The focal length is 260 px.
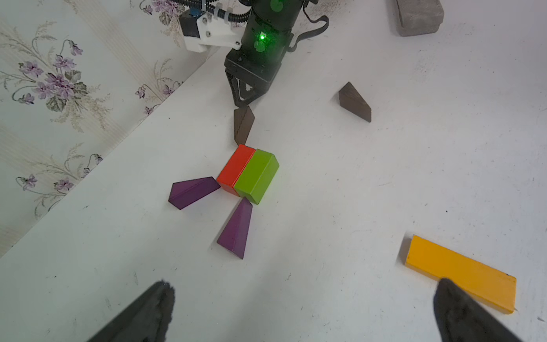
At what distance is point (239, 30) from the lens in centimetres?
35.4

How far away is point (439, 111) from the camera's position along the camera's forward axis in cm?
34.3

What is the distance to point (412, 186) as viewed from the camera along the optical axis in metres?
0.307

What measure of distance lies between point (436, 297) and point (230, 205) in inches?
11.99

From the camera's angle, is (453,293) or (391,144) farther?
(391,144)

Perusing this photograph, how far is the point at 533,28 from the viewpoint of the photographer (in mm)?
362

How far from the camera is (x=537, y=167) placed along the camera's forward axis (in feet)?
0.890

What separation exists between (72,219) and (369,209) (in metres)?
0.439

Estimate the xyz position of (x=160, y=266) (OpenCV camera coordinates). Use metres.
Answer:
(-0.138, 0.109, 0.362)

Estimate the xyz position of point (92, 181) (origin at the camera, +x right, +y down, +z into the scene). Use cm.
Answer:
(-29.6, 1.3, 48.0)

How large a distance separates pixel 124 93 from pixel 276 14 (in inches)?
14.32

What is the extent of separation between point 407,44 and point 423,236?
31.9 centimetres

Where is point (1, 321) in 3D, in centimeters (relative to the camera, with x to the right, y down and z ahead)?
(-33.7, 17.3, 39.4)

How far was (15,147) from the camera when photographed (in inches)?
17.38

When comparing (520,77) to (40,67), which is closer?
(520,77)

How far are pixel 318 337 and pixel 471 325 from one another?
0.737 feet

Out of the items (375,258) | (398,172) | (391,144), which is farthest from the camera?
(391,144)

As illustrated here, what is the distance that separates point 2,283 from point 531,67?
796 mm

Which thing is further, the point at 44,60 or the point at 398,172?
the point at 44,60

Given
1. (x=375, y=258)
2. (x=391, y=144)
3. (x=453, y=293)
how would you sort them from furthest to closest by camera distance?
(x=391, y=144) → (x=375, y=258) → (x=453, y=293)

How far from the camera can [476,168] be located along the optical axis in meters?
0.292

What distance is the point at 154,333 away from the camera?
0.313 feet

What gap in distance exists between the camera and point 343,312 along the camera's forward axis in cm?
27.2
